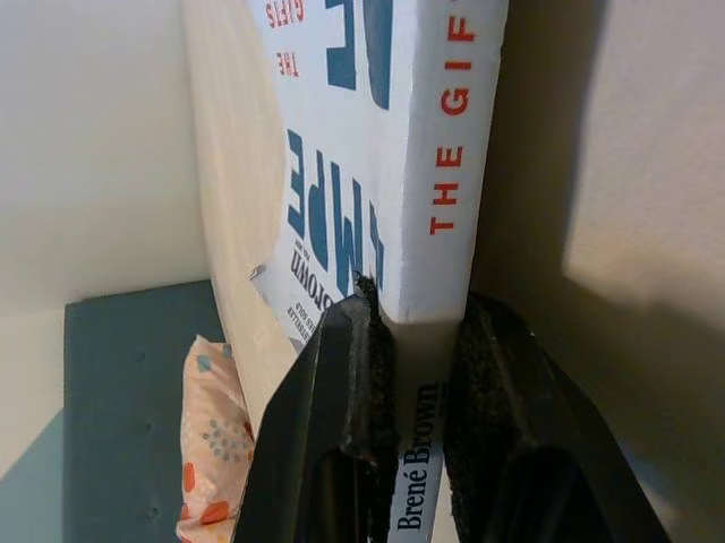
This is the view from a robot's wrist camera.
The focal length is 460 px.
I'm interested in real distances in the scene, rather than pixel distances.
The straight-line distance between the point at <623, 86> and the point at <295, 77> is 11.1 centimeters.
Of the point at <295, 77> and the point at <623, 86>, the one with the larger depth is the point at <295, 77>.
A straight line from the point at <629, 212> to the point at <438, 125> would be 3.2 centimeters long.
